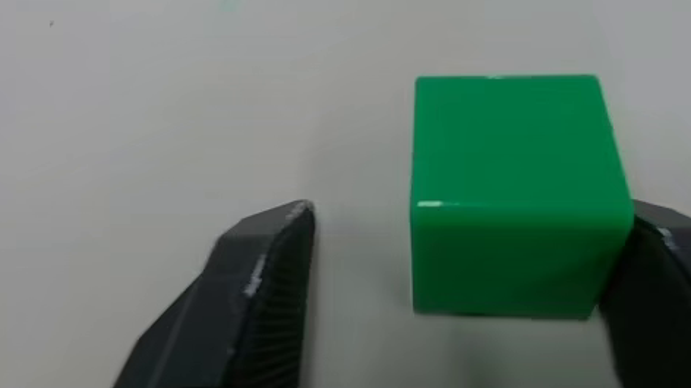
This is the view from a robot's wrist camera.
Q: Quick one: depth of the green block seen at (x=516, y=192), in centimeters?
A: Roughly 7.9 cm from the viewpoint.
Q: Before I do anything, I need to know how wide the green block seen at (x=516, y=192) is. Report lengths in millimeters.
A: Roughly 30 mm.
